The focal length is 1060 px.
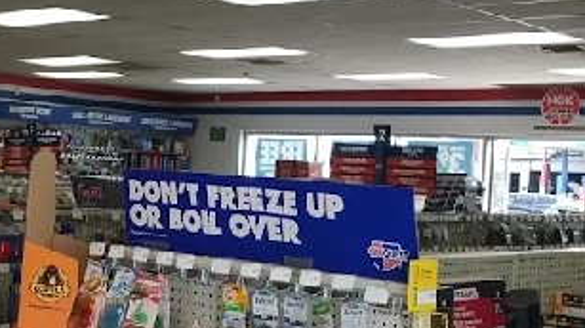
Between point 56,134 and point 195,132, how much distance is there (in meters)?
3.30

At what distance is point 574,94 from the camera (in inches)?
521

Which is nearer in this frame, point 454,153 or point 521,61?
point 521,61

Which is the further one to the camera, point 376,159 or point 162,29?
point 376,159

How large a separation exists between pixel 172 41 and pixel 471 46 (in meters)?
2.75

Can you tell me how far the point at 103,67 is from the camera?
1308 cm

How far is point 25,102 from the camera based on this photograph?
47.7ft

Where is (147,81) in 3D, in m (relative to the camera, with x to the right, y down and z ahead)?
(-2.04, -1.17, 14.81)

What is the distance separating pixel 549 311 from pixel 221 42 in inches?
237

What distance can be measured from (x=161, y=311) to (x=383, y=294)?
789 mm

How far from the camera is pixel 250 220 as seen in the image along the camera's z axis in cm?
317

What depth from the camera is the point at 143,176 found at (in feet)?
11.4

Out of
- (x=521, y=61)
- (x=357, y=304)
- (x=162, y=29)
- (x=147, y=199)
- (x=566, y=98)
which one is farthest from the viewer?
(x=566, y=98)

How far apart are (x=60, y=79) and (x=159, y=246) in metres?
12.1

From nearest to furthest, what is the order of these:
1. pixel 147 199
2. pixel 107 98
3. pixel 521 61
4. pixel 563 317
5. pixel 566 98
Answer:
pixel 147 199 < pixel 563 317 < pixel 521 61 < pixel 566 98 < pixel 107 98

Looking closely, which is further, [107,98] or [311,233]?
[107,98]

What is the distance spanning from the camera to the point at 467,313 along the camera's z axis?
3.44m

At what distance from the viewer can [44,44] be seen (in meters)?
10.7

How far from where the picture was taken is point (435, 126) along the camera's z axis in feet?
47.6

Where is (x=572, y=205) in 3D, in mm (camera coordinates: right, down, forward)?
(3604, 532, 14226)

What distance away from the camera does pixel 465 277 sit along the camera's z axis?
413 cm

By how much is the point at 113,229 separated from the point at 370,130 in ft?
33.3

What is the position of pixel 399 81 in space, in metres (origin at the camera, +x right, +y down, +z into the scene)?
(1.32, -1.04, 13.46)
